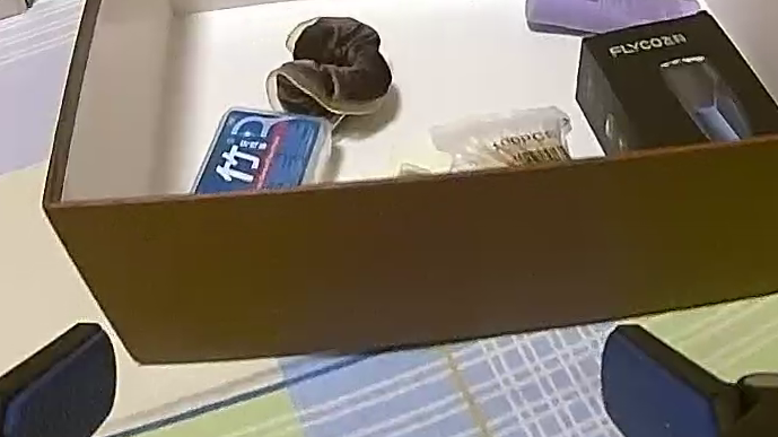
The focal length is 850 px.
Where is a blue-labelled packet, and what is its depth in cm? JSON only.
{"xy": [264, 154], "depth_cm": 39.4}
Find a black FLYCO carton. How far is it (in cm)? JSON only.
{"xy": [676, 97], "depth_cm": 38.2}
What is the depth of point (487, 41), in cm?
48.0
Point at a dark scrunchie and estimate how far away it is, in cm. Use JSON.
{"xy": [338, 80], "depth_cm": 41.7}
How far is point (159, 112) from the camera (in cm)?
45.1
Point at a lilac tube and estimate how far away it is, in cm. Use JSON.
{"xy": [603, 3], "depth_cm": 46.2}
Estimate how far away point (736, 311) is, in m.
0.35
